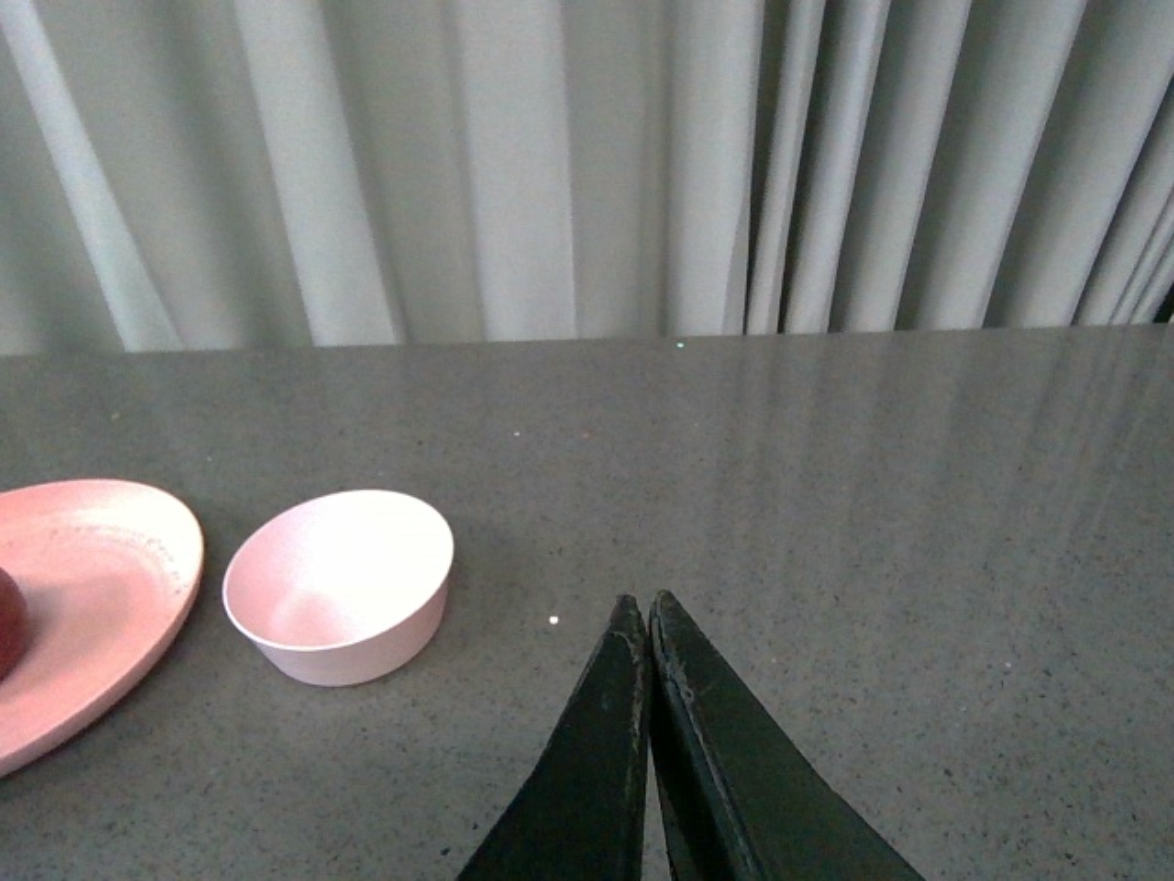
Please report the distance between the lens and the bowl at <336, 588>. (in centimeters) 42.4 cm, roughly.
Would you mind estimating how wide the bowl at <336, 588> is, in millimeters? Around 118 mm, I'd say.
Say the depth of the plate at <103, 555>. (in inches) Depth: 17.8 in.
